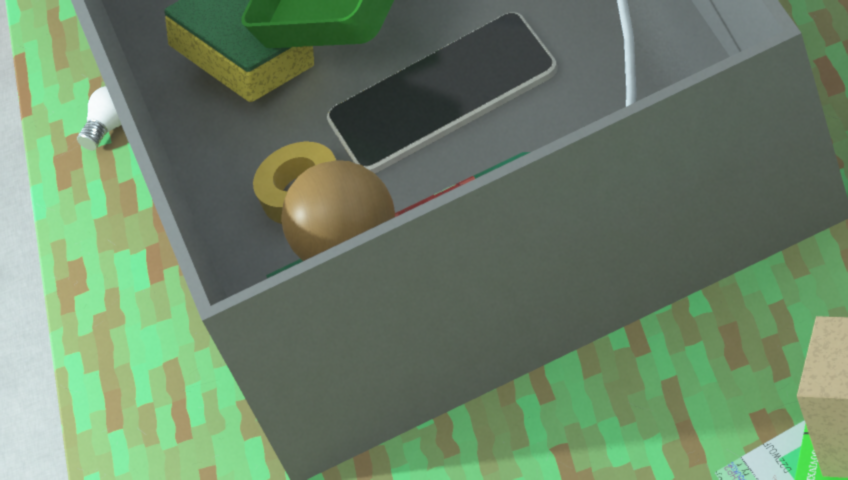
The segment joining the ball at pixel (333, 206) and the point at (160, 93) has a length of 1.2 feet.
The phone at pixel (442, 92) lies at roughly 6.5 feet from the camera.
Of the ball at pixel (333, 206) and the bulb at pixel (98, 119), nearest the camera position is the ball.
